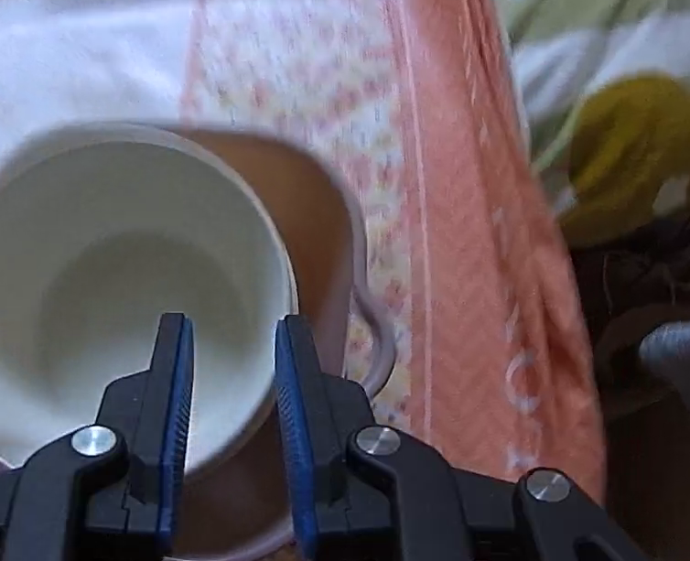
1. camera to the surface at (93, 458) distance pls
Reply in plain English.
Close to 7 centimetres.
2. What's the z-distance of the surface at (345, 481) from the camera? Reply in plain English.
Around 8 centimetres.
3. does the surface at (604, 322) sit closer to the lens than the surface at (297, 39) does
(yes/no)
No
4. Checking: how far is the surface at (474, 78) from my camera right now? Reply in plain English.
Maybe 23 centimetres.
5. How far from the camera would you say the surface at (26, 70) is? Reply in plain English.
The depth is 26 centimetres.
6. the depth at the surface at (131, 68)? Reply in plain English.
26 centimetres, roughly.
